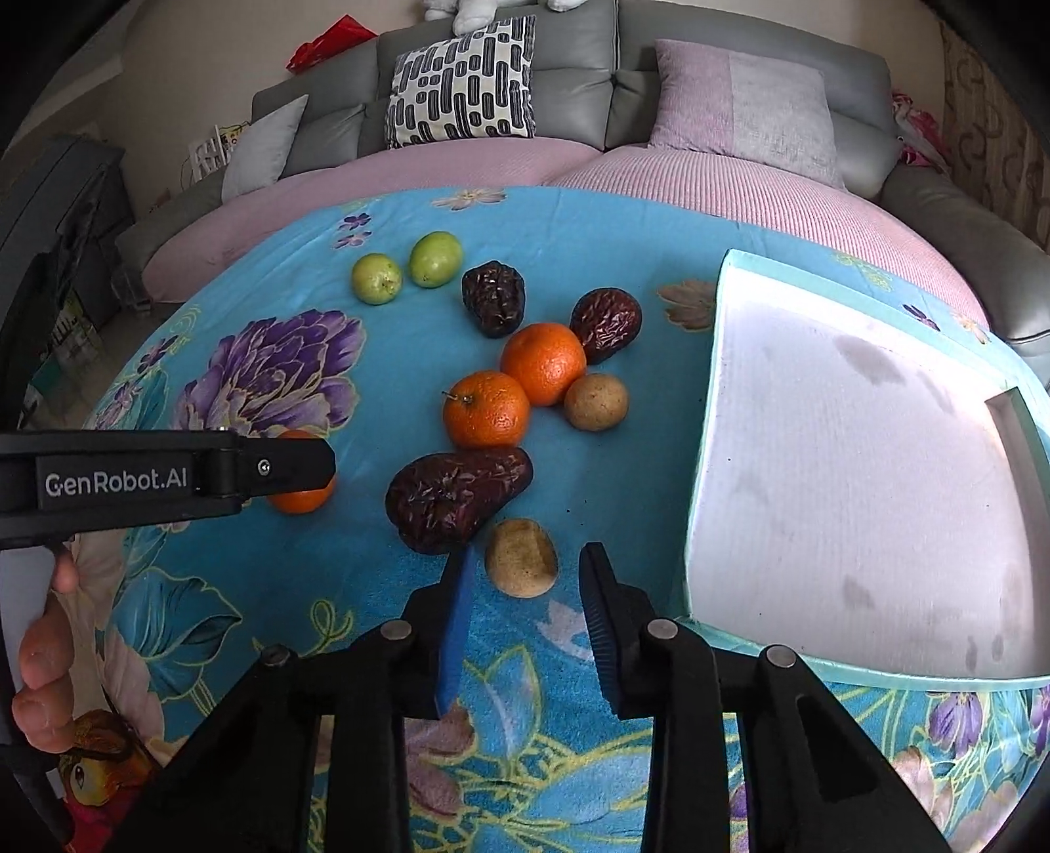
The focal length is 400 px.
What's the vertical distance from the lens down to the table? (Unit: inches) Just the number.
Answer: 5.1
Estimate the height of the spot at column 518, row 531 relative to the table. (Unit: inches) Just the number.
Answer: 0.6
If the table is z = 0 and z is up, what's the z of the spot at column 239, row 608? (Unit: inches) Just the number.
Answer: 0.0
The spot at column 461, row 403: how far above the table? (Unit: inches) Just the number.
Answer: 0.8
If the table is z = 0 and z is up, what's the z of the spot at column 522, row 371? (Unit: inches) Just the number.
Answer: 0.7
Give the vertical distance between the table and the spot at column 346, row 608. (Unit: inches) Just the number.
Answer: 0.0
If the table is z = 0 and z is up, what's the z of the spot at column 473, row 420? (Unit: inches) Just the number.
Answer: 0.7
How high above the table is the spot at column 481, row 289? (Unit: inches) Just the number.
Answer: 0.8
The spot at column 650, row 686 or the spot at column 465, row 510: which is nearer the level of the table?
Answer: spot at column 465, row 510
